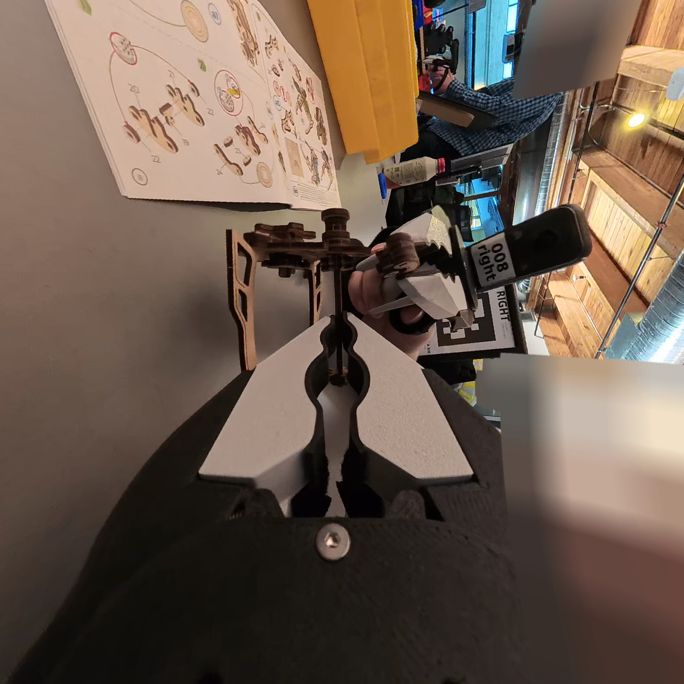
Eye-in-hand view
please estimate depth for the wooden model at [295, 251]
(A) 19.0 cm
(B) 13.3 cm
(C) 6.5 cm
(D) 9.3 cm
B
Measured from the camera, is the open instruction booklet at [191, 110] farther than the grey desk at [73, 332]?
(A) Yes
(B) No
A
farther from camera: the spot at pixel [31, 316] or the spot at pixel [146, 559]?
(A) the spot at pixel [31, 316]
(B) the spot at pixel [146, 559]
A
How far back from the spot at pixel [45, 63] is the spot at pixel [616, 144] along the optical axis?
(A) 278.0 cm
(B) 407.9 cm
B
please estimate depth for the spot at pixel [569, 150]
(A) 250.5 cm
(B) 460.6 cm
B
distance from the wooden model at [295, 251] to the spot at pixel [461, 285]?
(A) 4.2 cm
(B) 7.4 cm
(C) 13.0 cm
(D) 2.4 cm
C
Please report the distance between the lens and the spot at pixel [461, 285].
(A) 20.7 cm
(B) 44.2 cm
A
